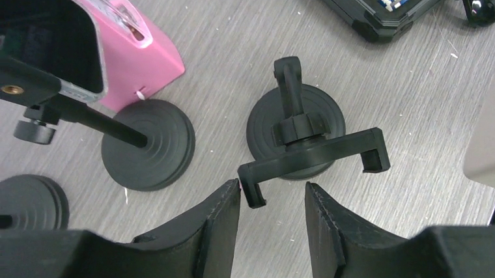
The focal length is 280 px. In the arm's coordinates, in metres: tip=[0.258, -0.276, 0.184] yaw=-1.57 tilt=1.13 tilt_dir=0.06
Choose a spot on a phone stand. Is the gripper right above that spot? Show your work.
Phone stand: at (33, 198)
Spot straight below the gripper: (270, 187)
Error right in the image ≈ -0.300 m
Error up in the image ≈ 0.010 m, after correcting for the viewing angle (in raw pixels, the point is below the landing spot)
Image right, in the arm's axes = (cos(yaw), sin(yaw)) = (cos(-1.57), sin(-1.57)) = (0.001, -1.000)
Image up, in the arm's axes = (-sin(yaw), cos(yaw)) = (1.000, 0.001)
Move = error right × image right + error up × image up = -0.300 × (0.001, -1.000) + 0.010 × (1.000, 0.001) = (0.010, 0.300) m
New position = tip + move = (0.258, -0.276) + (0.010, 0.300) = (0.268, 0.024) m
Distance to move = √(0.010² + 0.300²) = 0.300 m
Lined up (within 0.02 m)? 0.300 ≥ 0.02, so no
